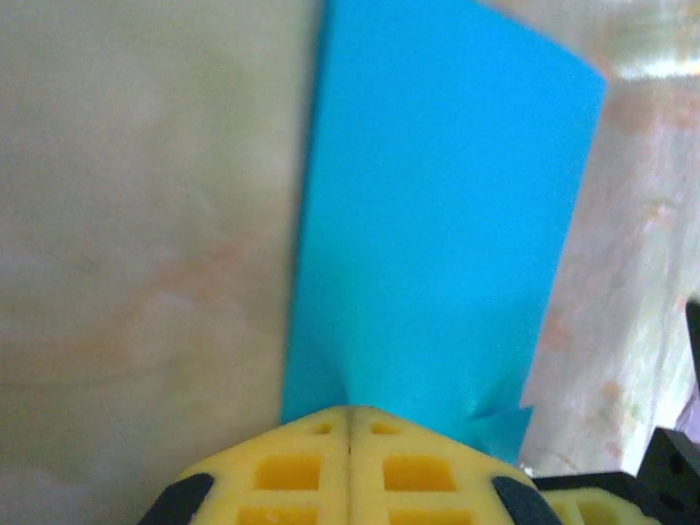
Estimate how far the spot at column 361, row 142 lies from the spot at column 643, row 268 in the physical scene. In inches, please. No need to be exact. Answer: approx. 9 inches
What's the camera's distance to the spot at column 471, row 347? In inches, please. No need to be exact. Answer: approx. 5 inches
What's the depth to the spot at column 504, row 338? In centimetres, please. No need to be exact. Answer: approx. 14 centimetres
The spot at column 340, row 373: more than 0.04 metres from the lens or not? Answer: yes
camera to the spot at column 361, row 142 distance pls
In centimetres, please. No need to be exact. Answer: approx. 8 centimetres
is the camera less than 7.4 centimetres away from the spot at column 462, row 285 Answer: no
